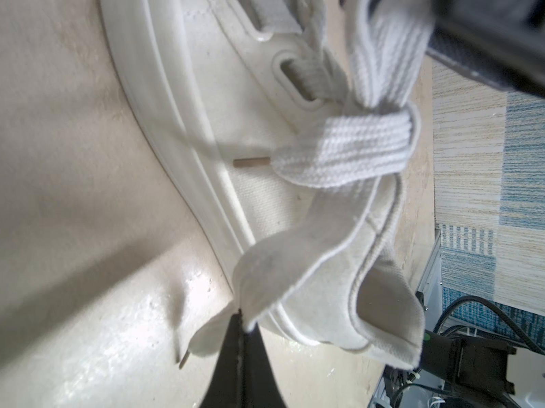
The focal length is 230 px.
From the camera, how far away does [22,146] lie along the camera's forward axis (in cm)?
7.1

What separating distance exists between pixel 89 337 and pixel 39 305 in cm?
2.4

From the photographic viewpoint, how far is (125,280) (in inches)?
3.99

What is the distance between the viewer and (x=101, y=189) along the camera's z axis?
9.0 centimetres

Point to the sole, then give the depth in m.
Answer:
(157, 116), 0.088 m

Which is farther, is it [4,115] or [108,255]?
[108,255]

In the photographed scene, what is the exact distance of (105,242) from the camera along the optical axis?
9.4 centimetres

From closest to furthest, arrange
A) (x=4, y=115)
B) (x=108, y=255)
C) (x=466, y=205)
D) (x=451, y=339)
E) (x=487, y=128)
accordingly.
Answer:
1. (x=4, y=115)
2. (x=108, y=255)
3. (x=451, y=339)
4. (x=487, y=128)
5. (x=466, y=205)

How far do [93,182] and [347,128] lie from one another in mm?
99

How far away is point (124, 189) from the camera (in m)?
0.10

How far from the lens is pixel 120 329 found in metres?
0.10

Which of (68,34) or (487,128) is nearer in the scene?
(68,34)

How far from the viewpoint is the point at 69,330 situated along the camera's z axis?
0.09 meters

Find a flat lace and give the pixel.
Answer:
(270, 269)

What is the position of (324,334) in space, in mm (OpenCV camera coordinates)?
(23, 56, 112)

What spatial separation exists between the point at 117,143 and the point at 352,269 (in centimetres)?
10.9

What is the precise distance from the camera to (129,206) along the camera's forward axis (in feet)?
0.33

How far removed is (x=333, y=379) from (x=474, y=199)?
0.54 m

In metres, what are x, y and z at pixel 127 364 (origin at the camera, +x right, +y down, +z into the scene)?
(-0.071, 0.073, 0.105)
